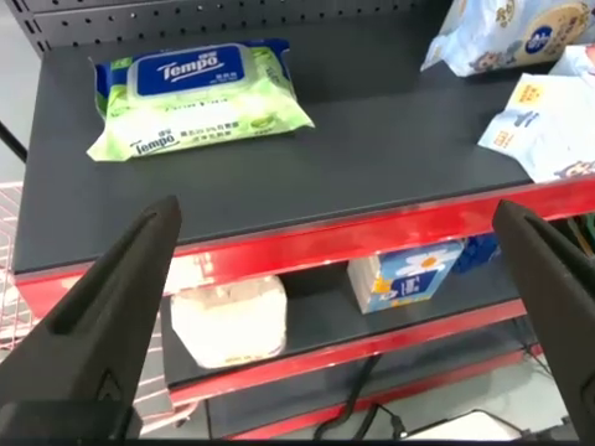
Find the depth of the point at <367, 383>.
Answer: Approximately 105.9 cm.
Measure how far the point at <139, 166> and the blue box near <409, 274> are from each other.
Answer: Approximately 42.9 cm.
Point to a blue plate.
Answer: The camera can't see the blue plate from here.
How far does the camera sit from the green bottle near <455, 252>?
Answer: No green bottle in view, so I can't say.
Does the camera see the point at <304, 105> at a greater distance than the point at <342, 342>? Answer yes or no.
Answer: No.
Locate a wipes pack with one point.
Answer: <198, 99>
